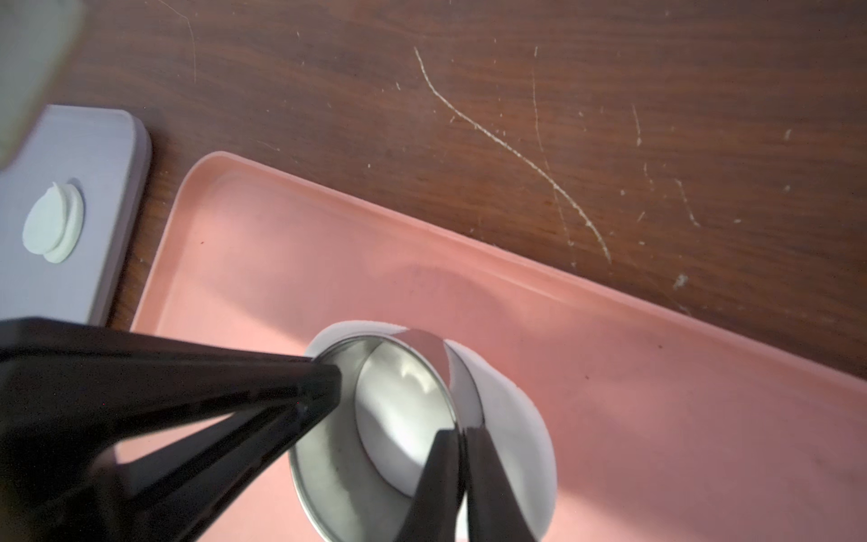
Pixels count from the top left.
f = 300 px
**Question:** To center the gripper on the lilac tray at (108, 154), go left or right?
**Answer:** left

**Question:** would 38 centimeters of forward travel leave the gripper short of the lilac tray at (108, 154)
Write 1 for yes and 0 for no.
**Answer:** 0

